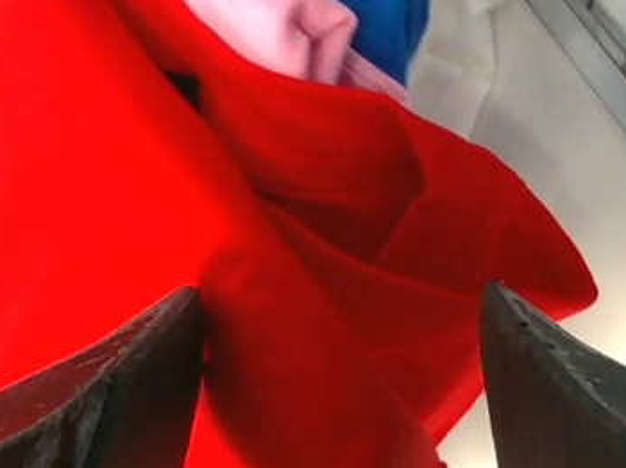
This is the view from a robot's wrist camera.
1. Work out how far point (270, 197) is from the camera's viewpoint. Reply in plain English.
The camera sees point (270, 197) at a depth of 17.1 cm.
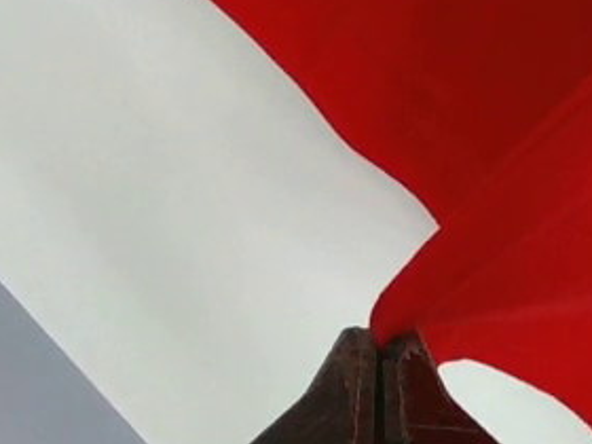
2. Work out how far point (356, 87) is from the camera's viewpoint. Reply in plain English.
The camera sees point (356, 87) at a depth of 21.9 cm.
